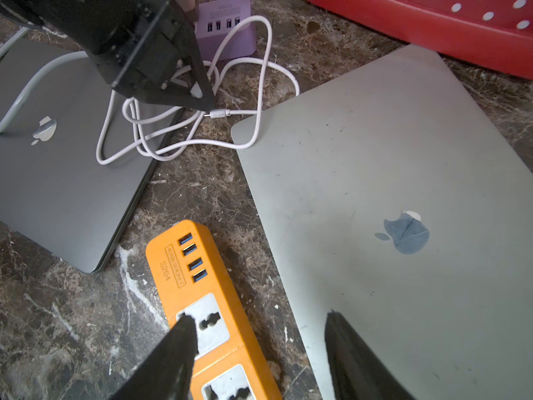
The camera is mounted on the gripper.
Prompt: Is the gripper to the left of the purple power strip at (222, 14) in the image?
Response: No

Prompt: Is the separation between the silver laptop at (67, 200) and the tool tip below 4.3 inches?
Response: No

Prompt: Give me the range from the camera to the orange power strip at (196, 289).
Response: Approximately 6.9 inches

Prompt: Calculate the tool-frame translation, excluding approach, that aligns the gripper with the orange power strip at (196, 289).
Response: Left: 2.0 inches, down: 2.0 inches

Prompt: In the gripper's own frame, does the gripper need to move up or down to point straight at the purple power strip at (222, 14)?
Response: Up

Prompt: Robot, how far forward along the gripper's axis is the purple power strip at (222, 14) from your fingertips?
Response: Approximately 9.6 inches

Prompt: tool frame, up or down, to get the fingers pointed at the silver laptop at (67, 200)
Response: Down

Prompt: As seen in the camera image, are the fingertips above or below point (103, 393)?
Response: Above

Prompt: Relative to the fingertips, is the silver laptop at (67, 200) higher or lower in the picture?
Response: Higher

